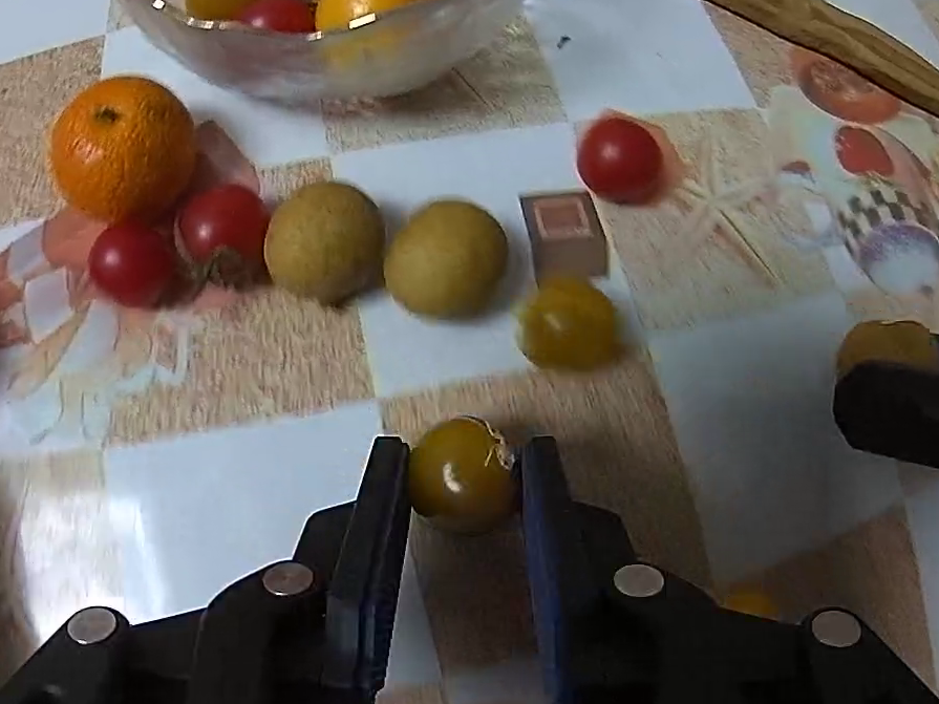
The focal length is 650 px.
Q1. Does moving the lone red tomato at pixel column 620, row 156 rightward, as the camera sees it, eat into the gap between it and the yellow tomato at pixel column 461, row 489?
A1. No.

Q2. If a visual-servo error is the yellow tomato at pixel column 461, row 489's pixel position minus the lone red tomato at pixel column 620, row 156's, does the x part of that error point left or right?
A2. Left.

